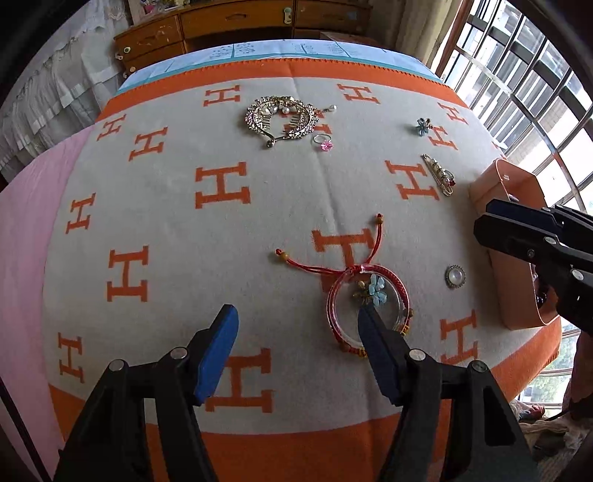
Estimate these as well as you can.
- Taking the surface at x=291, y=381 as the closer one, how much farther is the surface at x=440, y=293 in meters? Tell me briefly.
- Around 0.024 m deeper.
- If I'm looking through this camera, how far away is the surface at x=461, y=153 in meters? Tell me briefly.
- Estimated at 0.215 m.
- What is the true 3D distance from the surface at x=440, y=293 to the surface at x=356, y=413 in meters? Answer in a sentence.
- They're about 0.110 m apart.
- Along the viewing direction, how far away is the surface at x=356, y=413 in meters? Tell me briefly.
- Somewhere near 0.122 m.
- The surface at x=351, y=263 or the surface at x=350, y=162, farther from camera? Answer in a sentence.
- That would be the surface at x=350, y=162.
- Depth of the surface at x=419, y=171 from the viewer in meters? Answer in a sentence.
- I'd say 0.194 m.
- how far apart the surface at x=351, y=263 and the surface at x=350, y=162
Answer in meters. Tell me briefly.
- approx 0.095 m
